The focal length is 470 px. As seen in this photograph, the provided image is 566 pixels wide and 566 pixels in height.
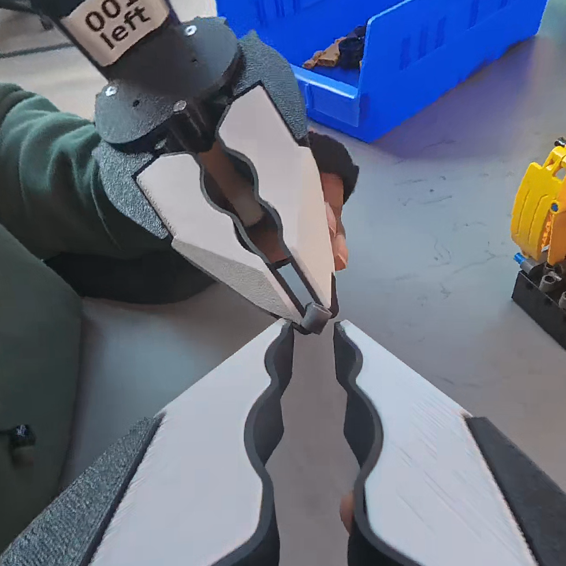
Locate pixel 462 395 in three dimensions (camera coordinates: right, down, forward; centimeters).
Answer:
(10.6, 6.7, 25.7)

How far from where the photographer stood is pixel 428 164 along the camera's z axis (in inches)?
16.77

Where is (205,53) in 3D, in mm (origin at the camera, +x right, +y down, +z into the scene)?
(-31, -92, 222)

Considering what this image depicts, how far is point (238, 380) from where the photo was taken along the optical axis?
0.105m

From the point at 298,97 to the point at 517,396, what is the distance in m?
0.193

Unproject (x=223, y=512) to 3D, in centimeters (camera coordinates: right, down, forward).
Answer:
(-0.9, 3.7, 7.0)

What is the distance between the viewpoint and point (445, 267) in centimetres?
33.4

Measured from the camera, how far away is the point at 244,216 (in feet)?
0.796

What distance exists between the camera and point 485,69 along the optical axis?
52.4 centimetres

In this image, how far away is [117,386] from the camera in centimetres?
31.6

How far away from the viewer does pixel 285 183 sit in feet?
0.587

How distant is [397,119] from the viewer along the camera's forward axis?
1.542 ft

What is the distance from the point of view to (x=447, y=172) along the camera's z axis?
41.2 centimetres
